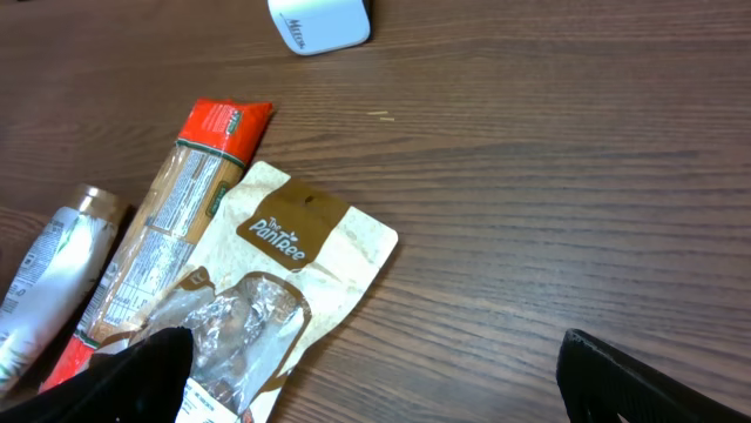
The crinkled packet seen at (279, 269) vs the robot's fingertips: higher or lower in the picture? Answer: higher
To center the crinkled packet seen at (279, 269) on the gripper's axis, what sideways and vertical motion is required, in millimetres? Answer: left 69 mm, then down 85 mm
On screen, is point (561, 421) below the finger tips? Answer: yes
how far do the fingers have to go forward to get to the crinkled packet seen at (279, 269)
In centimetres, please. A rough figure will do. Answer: 16 cm
